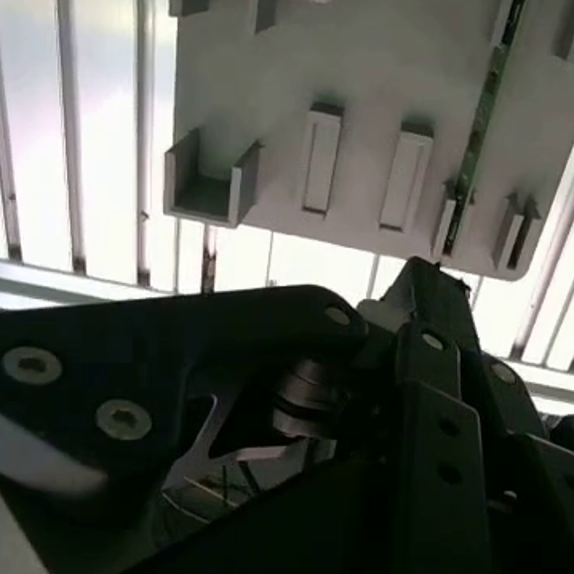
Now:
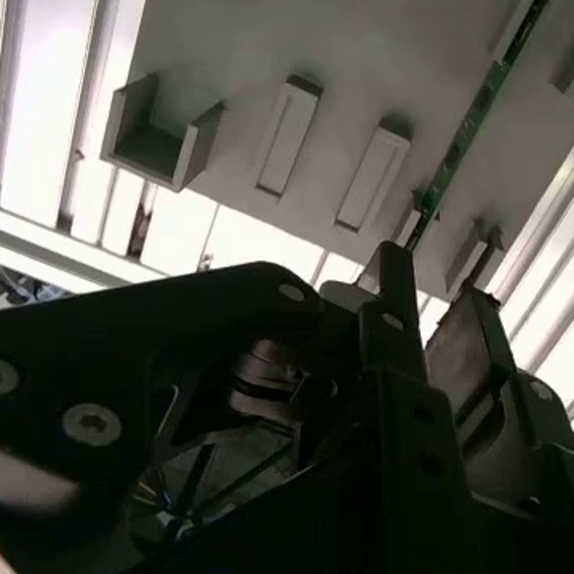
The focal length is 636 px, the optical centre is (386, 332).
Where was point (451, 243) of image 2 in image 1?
[491, 222]
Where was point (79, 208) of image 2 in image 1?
[153, 262]
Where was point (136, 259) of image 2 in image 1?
hidden
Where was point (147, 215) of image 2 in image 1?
[213, 255]
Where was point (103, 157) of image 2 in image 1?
[165, 212]
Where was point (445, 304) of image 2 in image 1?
[497, 281]
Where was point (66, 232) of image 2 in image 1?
[146, 286]
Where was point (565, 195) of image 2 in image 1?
out of view
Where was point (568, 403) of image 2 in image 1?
out of view
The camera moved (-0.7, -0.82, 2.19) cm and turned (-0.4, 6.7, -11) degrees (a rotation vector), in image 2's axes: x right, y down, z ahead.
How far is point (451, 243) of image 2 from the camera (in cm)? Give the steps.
Match in image 1: (491, 222)
Lens distortion: small
Corrected for the turn = (491, 222) rotated by (0.4, -6.7, 11) degrees = (435, 234)
Parallax in x = 435 - 451 = -16 px
Pixels from centre = 435 - 386 = 49 px
Depth = (focal length · move right - pixels from centre · move ahead) / parallax = (636 · (-0.7) - 49 · 2.19) / (-16) = (-445.2 - 107.31) / (-16) = -552.51 / (-16) = 34.5 cm
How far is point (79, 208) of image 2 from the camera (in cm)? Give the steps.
Match in image 1: (153, 262)
Lens distortion: small
Corrected for the turn = (153, 262) rotated by (0.4, -6.7, 11) degrees = (84, 201)
Parallax in y = 201 - 208 = -7 px, too small to triangulate
Estimated depth ≈ 34.5 cm
